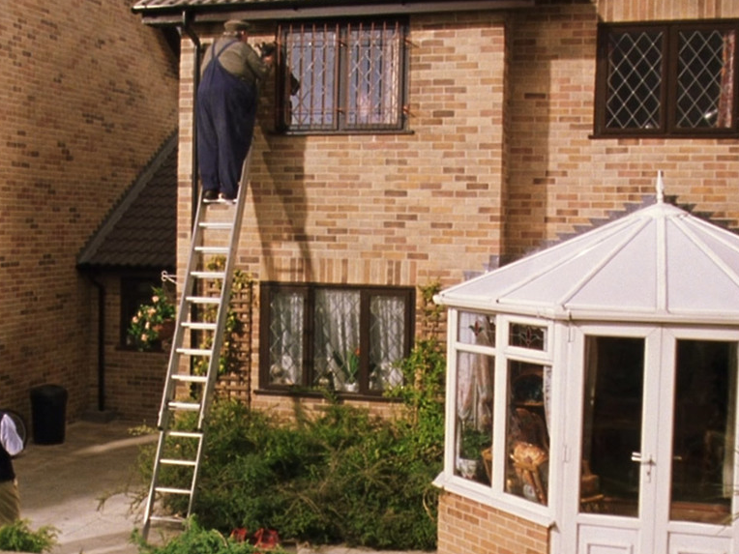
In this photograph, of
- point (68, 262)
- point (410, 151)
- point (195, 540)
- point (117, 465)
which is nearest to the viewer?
point (195, 540)

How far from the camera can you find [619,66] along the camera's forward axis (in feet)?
35.2

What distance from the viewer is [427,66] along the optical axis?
1079 cm

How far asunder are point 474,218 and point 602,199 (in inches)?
50.7

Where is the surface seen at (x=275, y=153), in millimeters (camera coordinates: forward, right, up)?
(11153, -1007, 1318)

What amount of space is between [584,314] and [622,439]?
1103 mm

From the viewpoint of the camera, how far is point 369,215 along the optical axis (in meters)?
11.0

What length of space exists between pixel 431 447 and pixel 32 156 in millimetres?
7752

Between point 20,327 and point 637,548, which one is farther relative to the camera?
point 20,327

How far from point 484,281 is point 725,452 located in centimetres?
246

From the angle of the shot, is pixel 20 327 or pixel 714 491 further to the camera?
pixel 20 327

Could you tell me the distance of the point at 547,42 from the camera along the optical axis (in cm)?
1082

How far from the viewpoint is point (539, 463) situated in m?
8.94

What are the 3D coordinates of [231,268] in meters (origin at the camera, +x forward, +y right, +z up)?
(10.71, -1.41, 0.09)

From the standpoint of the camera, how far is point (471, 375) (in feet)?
31.4

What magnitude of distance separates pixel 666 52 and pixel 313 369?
4776mm

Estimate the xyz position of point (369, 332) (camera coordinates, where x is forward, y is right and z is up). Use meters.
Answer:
(11.00, -0.01, -0.57)

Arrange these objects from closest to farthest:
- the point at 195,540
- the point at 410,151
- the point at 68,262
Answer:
the point at 195,540, the point at 410,151, the point at 68,262

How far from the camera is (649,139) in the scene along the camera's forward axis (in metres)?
10.6

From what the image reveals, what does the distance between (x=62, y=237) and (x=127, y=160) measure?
2.36 meters

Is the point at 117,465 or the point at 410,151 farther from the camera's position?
the point at 117,465

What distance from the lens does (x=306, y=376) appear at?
11165 mm

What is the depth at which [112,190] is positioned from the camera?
667 inches
